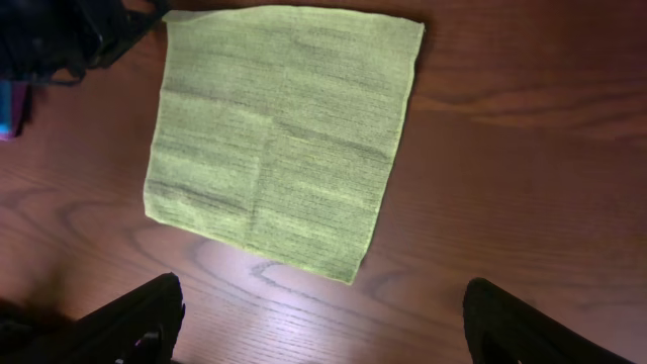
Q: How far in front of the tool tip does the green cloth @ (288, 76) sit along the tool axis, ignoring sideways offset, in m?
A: 0.331 m
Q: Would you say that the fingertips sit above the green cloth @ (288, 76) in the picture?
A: no
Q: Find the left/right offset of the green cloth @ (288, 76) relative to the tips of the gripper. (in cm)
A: left: 4.0 cm
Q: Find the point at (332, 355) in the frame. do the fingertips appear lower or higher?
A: higher
